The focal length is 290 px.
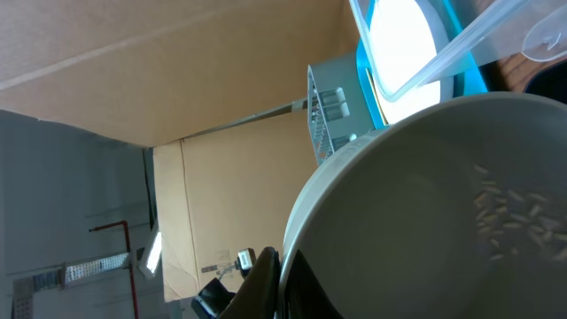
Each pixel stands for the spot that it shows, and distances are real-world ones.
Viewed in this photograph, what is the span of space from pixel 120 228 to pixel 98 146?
32.97 inches

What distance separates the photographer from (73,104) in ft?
2.173

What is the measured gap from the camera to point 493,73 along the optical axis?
9.05 inches

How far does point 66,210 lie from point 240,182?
2170mm

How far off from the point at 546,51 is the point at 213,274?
4.021 ft

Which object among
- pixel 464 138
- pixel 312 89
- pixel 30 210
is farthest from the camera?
pixel 30 210

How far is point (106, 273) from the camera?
2.627 metres

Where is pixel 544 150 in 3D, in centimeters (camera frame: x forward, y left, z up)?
(10.3, -9.6, 0.3)

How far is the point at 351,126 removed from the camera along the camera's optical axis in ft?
1.759

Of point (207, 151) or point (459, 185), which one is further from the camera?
point (207, 151)

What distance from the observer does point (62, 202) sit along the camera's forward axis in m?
2.488

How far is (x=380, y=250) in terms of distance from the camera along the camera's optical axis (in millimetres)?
134

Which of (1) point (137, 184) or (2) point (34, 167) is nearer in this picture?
(2) point (34, 167)

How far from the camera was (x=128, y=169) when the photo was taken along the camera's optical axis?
3.007m

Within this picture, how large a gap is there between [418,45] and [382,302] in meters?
0.292

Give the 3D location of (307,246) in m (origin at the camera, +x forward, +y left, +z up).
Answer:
(0.117, -0.011, -0.036)

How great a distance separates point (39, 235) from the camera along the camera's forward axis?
230.8cm
